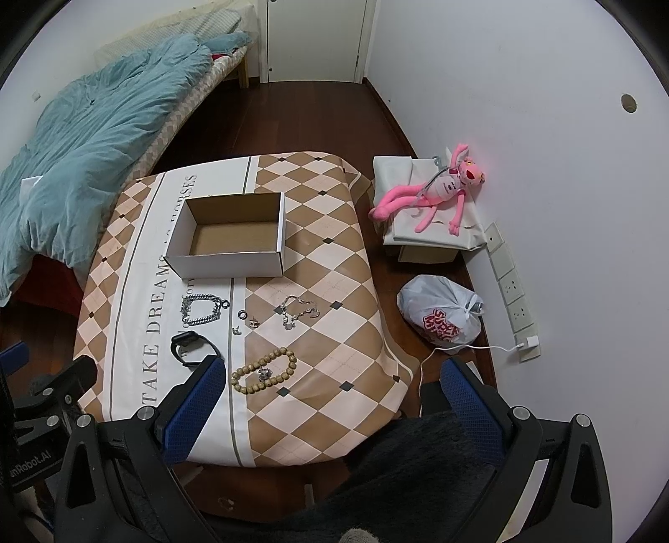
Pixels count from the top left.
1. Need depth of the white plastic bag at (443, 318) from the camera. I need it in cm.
Around 67.2 centimetres.
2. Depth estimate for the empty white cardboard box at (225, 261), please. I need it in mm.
345 millimetres.
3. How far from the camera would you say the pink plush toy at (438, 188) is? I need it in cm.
79.0 centimetres or so.
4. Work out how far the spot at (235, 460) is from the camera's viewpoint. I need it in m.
Approximately 0.276 metres.
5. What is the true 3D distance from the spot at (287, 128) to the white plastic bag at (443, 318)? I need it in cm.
About 137.4 centimetres apart.
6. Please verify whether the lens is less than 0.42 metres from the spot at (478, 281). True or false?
false
